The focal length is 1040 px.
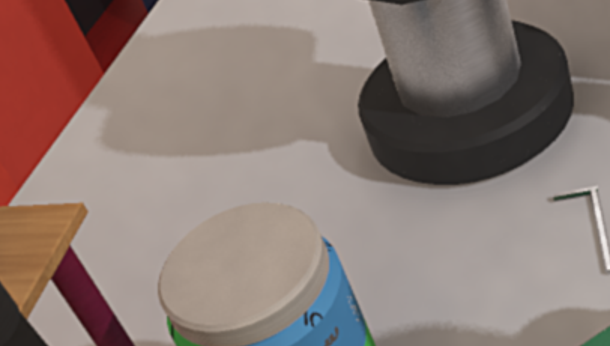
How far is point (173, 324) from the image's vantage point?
0.45m

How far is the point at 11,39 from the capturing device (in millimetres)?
1881

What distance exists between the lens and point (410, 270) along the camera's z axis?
610 millimetres

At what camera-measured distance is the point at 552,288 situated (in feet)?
1.86

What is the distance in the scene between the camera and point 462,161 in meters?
0.64

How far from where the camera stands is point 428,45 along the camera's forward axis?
0.62 m

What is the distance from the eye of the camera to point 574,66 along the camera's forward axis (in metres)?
0.70

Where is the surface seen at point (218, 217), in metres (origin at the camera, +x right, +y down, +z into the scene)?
(-0.040, 0.021, 0.481)

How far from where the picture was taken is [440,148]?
0.63 meters

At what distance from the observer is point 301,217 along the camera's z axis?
1.519 feet
